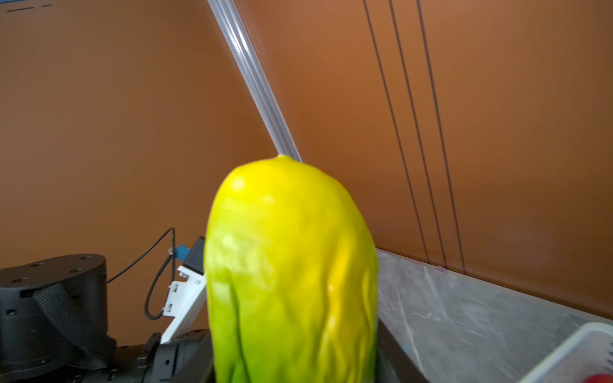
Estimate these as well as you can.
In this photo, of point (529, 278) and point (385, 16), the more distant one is point (529, 278).
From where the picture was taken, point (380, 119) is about 42.4 centimeters away.
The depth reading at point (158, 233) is 48.9 centimeters.
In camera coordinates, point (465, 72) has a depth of 29.8 centimeters.
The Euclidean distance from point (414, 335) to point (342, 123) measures 42.4 centimeters.
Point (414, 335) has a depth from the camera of 40.2 centimeters.
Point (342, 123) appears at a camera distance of 49.2 centimeters.
